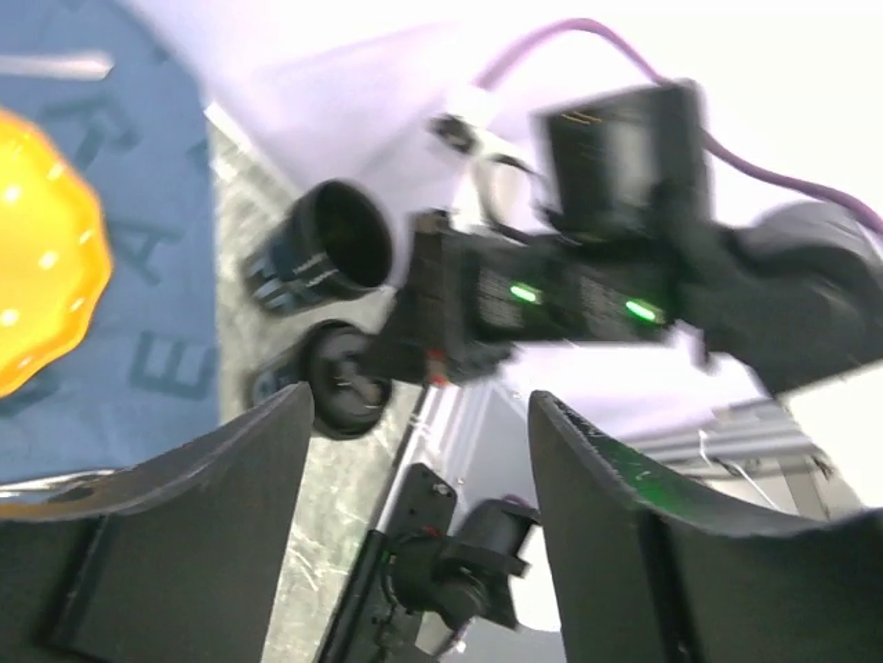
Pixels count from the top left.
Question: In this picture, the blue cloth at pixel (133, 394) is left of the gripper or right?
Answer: Left

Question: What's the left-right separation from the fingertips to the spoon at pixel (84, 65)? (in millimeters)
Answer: Left by 271 mm

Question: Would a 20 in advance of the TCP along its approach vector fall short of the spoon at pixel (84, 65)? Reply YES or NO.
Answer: NO

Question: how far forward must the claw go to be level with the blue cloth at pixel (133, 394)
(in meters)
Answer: 0.120 m

